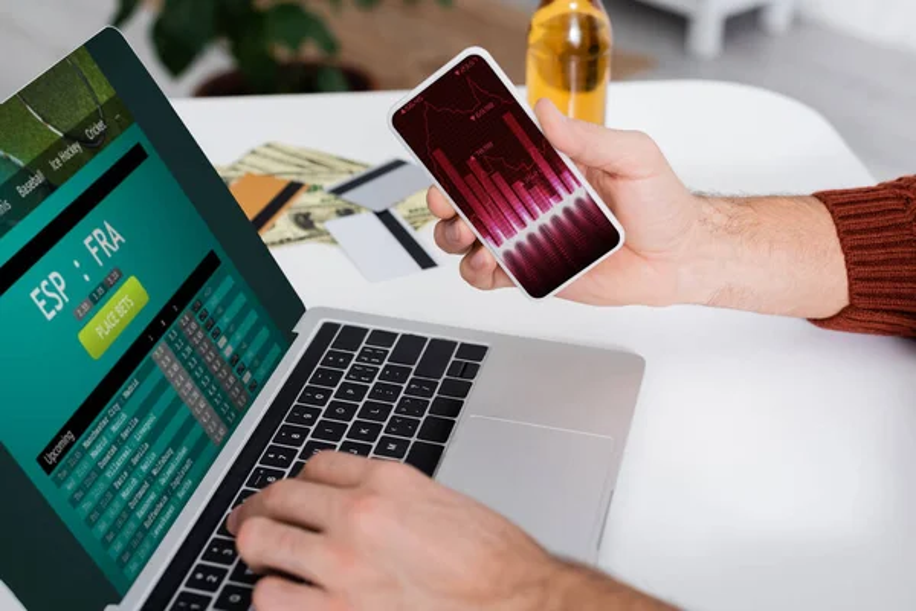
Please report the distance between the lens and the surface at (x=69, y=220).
759 millimeters

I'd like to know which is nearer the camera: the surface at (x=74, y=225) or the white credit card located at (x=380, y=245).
the surface at (x=74, y=225)

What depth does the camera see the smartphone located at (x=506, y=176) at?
850 millimeters

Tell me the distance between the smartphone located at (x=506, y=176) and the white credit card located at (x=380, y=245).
153 millimeters

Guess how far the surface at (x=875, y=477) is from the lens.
789 millimeters

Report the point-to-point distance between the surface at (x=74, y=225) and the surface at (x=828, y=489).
403 millimeters

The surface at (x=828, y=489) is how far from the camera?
784 millimeters

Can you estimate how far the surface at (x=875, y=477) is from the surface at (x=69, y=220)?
428 millimeters

